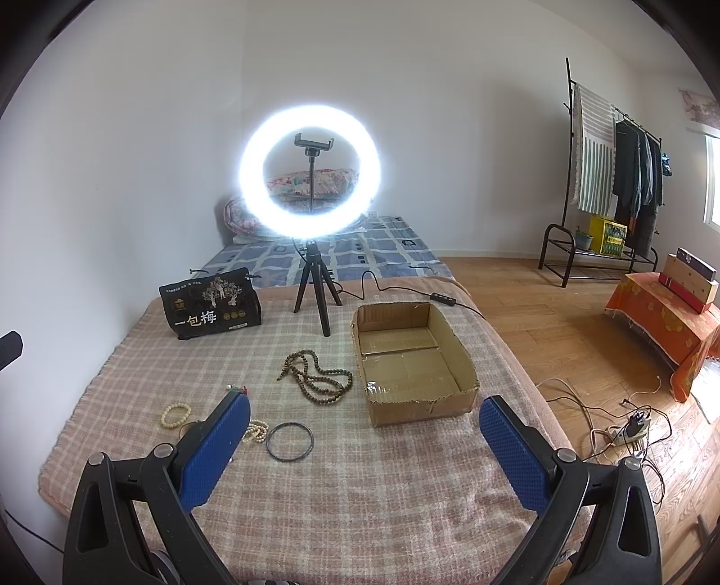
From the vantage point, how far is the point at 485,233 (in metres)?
1.89

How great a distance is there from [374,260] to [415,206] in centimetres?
96.5

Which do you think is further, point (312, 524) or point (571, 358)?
point (571, 358)

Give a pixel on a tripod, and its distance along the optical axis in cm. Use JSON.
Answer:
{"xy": [311, 176], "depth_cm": 47.5}

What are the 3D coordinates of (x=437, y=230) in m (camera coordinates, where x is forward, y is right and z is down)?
(1.869, 0.538, -0.591)

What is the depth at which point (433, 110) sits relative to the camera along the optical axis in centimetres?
140.1

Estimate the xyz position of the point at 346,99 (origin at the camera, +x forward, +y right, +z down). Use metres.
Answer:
(1.352, -0.097, -1.332)

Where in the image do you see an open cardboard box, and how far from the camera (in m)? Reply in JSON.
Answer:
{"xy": [468, 396], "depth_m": 0.364}

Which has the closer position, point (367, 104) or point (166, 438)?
point (166, 438)

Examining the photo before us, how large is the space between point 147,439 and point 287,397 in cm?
27.6

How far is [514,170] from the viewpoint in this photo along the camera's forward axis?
161.0 cm

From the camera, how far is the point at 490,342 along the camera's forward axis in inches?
21.61

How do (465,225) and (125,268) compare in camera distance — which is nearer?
(125,268)

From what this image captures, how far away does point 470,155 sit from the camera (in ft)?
5.15

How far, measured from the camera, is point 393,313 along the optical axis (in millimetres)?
583

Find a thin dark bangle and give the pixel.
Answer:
(289, 441)

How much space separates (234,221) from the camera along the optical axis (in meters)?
1.23

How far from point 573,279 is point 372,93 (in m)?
1.92

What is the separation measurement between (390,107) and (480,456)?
1.84 metres

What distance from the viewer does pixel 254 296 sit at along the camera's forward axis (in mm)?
605
